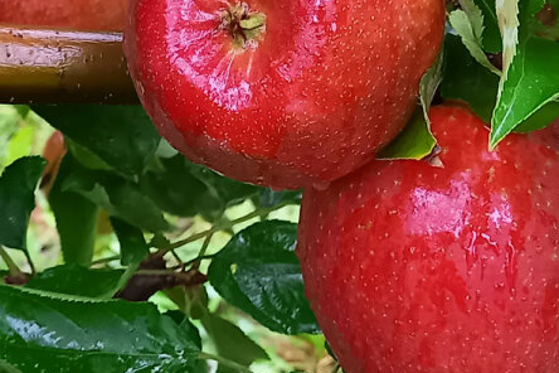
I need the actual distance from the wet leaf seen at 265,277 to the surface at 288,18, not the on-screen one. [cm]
16.4
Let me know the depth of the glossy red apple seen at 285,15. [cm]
27.2
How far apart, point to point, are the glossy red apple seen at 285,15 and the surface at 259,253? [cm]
16.5
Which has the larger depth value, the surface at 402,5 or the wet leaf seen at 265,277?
wet leaf seen at 265,277
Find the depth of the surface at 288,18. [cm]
27.2
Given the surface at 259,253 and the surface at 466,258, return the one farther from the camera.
surface at 259,253
